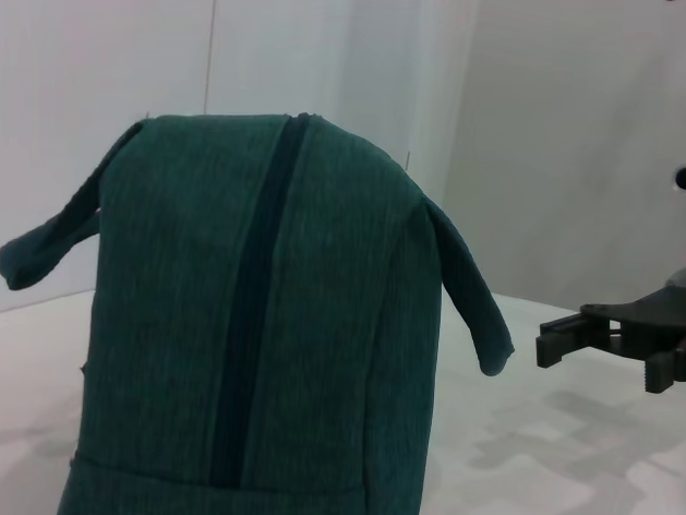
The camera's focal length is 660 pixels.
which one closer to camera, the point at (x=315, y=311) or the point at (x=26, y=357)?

From the camera's viewpoint, the closer of the point at (x=315, y=311) and the point at (x=26, y=357) is the point at (x=315, y=311).

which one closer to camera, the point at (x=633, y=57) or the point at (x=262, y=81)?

From the camera's viewpoint, the closer of the point at (x=633, y=57) and the point at (x=262, y=81) is the point at (x=262, y=81).

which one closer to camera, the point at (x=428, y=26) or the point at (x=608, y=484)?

From the camera's viewpoint, the closer of the point at (x=428, y=26) and the point at (x=608, y=484) is the point at (x=608, y=484).

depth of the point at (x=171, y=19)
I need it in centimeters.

Seen from the camera, the point at (x=171, y=19) lies at a depth of 65.0 cm.

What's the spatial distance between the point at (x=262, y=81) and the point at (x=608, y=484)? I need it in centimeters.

Straight-line distance, the point at (x=262, y=81) to the point at (x=608, y=484): 59.2 cm.

